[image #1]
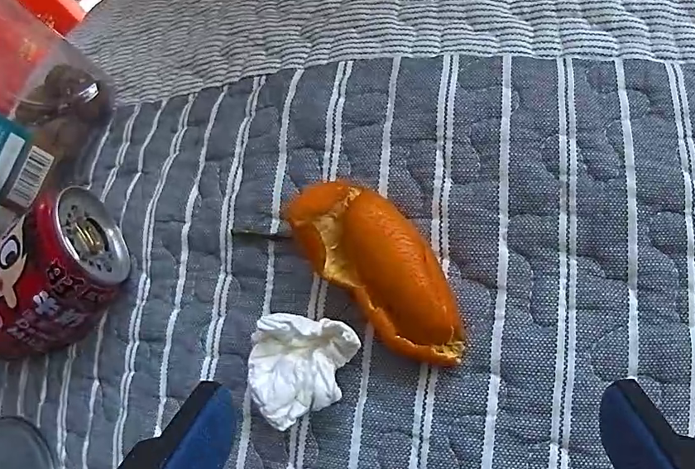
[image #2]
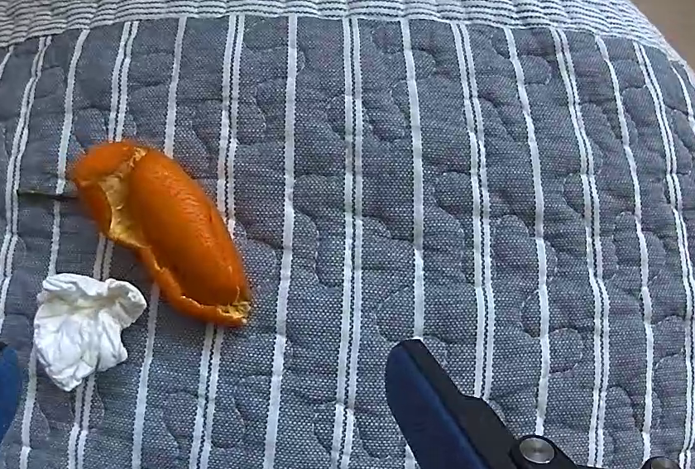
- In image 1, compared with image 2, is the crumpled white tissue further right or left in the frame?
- Right.
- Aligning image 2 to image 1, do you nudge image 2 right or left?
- Right.
